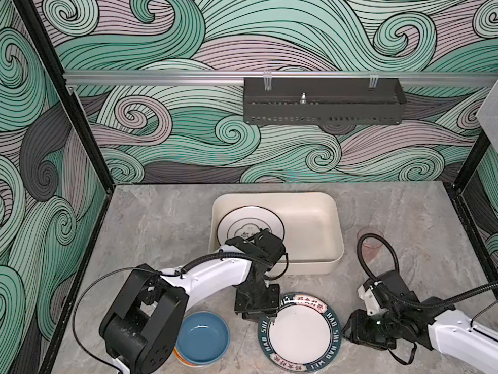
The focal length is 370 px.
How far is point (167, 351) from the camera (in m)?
0.523
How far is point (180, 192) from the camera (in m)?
1.233
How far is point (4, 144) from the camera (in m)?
0.791
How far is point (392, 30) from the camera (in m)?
0.908
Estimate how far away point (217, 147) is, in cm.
118.9
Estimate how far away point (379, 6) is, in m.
0.863
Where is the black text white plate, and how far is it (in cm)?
(242, 221), 112.2 cm
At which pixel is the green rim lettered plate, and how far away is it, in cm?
(307, 335), 89.3 cm
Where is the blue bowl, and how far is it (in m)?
(204, 339), 0.802 m
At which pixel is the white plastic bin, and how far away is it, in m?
(313, 243), 1.088 m
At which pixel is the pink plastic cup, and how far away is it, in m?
(371, 249), 0.999 m
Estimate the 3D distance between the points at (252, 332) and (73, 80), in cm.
80.4
